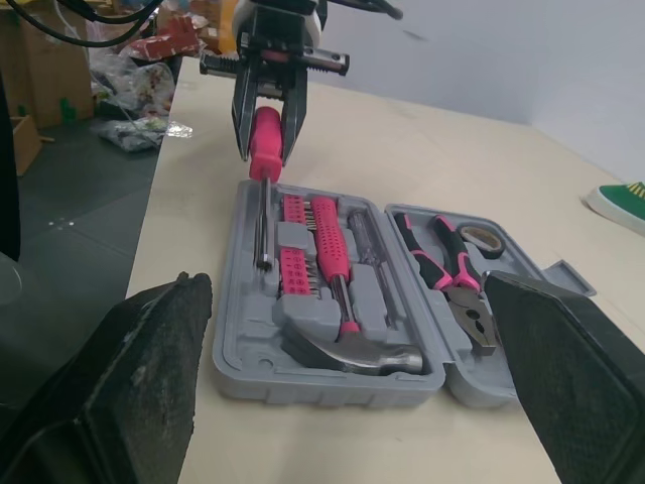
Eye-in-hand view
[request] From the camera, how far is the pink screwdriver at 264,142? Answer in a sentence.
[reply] That's 0.251 m.
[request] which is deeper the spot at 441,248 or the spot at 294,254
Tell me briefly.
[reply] the spot at 441,248
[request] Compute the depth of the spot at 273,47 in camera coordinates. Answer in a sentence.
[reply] The depth is 0.252 m.
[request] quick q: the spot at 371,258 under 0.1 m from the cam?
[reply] No
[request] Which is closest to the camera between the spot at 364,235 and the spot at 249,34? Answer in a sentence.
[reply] That would be the spot at 249,34.
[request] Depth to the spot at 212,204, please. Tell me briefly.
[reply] About 0.320 m from the camera.
